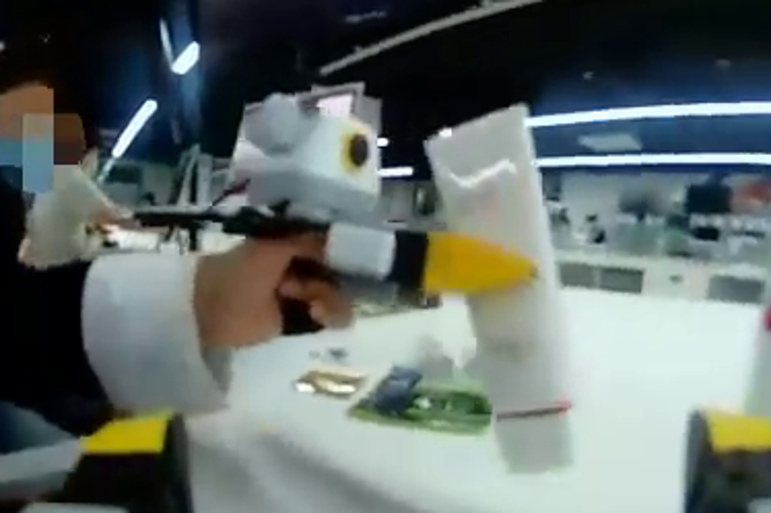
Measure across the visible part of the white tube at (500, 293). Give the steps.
Actual size ≈ 4.2 cm
Edges: (469, 299), (557, 284)
Apparent size = √((557 - 469)² + (299 - 284)²) = 89 px
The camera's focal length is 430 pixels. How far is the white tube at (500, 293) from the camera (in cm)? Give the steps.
Distance from the camera = focal length · actual size / apparent size = 430 · 4.2 / 89 = 20.3 cm
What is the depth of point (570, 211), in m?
5.255
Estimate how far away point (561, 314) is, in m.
0.194
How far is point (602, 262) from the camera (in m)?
2.763
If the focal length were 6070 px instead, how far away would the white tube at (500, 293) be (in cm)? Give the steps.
Distance from the camera = focal length · actual size / apparent size = 6070 · 4.2 / 89 = 286.4 cm
